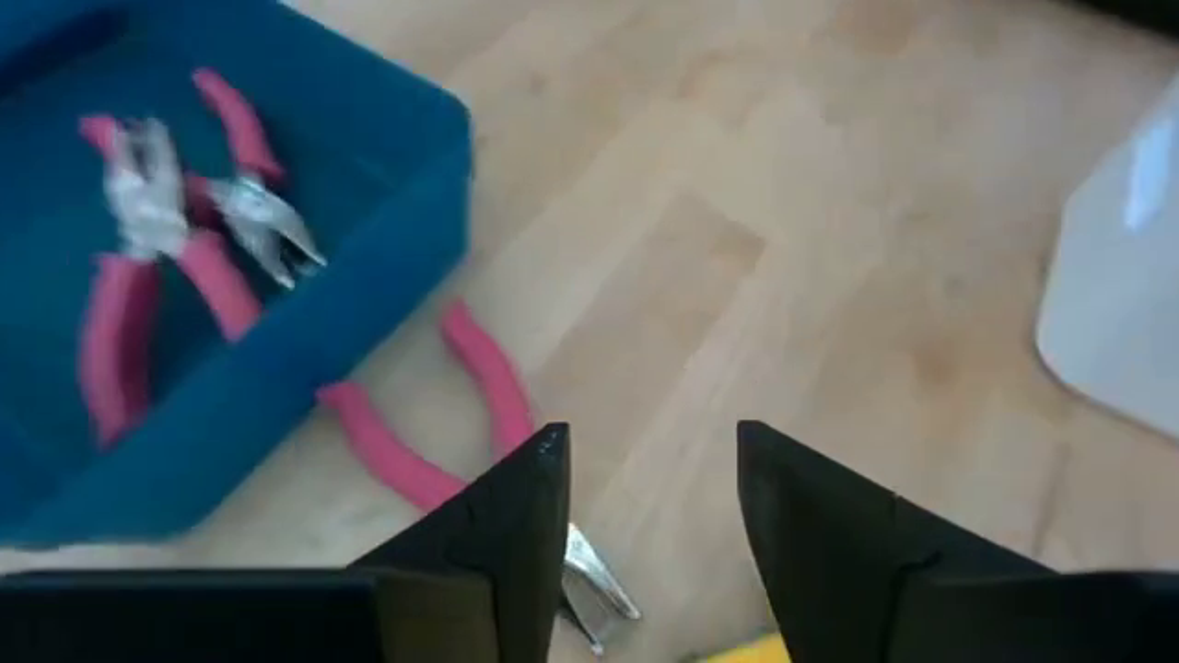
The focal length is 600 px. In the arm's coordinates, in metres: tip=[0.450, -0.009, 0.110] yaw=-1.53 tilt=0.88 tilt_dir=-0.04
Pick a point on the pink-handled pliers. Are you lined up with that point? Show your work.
Pink-handled pliers: pixel (393, 453)
Going straight down, the gripper lands at: (593, 554)
Gap right in the picture ≈ -0.072 m
Gap up in the picture ≈ 0.032 m
Picture right, in the arm's axes = (cos(yaw), sin(yaw)) = (cos(-1.53), sin(-1.53)) = (0.041, -0.999)
Picture up, in the arm's axes = (-sin(yaw), cos(yaw)) = (0.999, 0.041)
Move = gap right × picture right + gap up × picture up = -0.072 × (0.041, -0.999) + 0.032 × (0.999, 0.041) = (0.029, 0.073) m
Goal = tip + move = (0.450, -0.009) + (0.029, 0.073) = (0.479, 0.064) m
Distance to move = √(0.029² + 0.073²) = 0.079 m
Lined up (within 0.02 m)? 0.079 ≥ 0.02, so no
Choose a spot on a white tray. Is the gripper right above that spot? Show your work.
White tray: pixel (1124, 277)
Going straight down, the gripper lands at: (593, 554)
Gap right in the picture ≈ 0.174 m
Gap up in the picture ≈ 0.080 m
Picture right, in the arm's axes = (cos(yaw), sin(yaw)) = (cos(-1.53), sin(-1.53)) = (0.041, -0.999)
Picture up, in the arm's axes = (-sin(yaw), cos(yaw)) = (0.999, 0.041)
Move = gap right × picture right + gap up × picture up = 0.174 × (0.041, -0.999) + 0.080 × (0.999, 0.041) = (0.087, -0.171) m
Goal = tip + move = (0.450, -0.009) + (0.087, -0.171) = (0.537, -0.180) m
Distance to move = √(0.087² + (-0.171)²) = 0.192 m
Lined up (within 0.02 m)? 0.192 ≥ 0.02, so no
